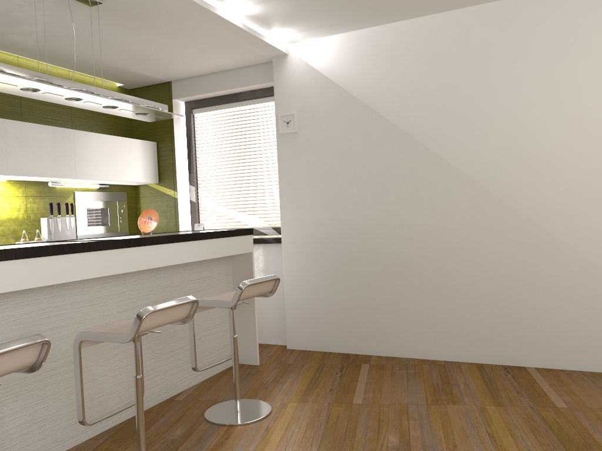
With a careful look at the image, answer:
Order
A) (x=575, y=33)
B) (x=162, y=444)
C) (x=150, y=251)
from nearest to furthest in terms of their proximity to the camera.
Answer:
(x=162, y=444) → (x=150, y=251) → (x=575, y=33)

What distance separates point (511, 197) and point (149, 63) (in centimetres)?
332

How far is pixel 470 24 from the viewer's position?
3.99 m

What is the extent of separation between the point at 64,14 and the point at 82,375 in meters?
2.49

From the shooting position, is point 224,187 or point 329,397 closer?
point 329,397

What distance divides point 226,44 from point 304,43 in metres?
0.71

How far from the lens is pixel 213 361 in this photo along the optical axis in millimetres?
4093

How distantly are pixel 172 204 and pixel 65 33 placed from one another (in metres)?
2.00

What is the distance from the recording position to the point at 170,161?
542 cm

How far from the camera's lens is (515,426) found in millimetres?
2867

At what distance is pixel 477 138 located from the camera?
400 cm

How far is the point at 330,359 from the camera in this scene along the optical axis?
4382 millimetres

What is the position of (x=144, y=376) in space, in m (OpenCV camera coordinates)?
(-1.02, 0.99, 3.41)

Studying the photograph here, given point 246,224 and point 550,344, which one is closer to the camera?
point 550,344

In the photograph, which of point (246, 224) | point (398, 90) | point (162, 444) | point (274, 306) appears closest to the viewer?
point (162, 444)

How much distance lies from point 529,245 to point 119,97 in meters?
3.08

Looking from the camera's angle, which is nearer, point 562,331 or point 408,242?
point 562,331

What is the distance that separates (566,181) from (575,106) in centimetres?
53

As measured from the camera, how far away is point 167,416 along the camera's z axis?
327 centimetres

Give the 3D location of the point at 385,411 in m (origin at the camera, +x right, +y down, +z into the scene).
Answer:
(0.52, 1.13, 3.17)

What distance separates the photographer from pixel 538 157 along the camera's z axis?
3.82 meters

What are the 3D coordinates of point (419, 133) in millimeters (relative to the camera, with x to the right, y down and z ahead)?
(952, -739, 4189)

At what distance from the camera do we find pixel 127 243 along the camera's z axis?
302 centimetres
